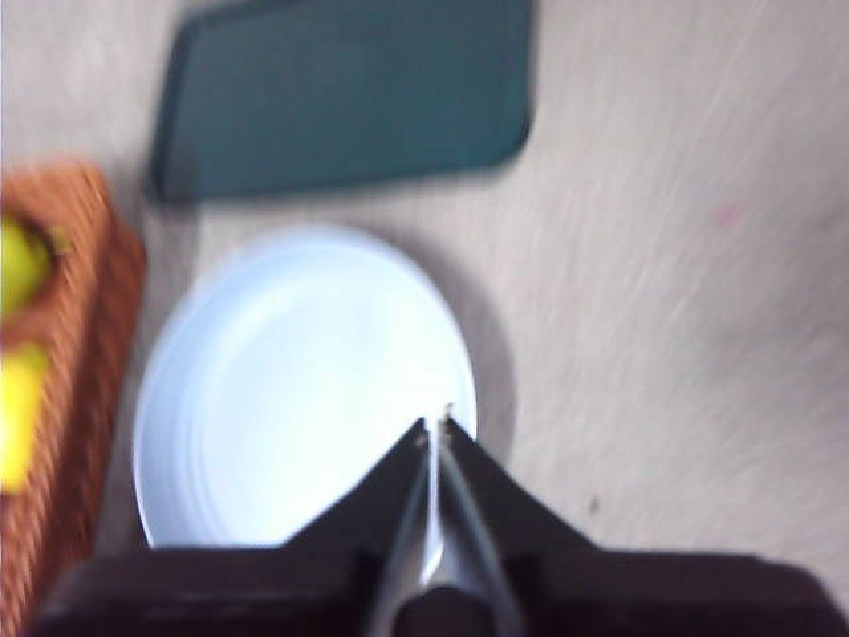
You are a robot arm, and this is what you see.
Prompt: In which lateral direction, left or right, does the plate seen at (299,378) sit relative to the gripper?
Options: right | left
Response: left

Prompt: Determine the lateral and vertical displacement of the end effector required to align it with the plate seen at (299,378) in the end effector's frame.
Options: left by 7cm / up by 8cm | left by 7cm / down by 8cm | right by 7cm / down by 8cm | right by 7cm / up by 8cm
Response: left by 7cm / down by 8cm

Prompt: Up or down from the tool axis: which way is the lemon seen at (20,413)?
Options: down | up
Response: down

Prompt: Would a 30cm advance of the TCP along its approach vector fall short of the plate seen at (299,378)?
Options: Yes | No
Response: No

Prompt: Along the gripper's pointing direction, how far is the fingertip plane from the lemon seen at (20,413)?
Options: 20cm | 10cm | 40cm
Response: 20cm

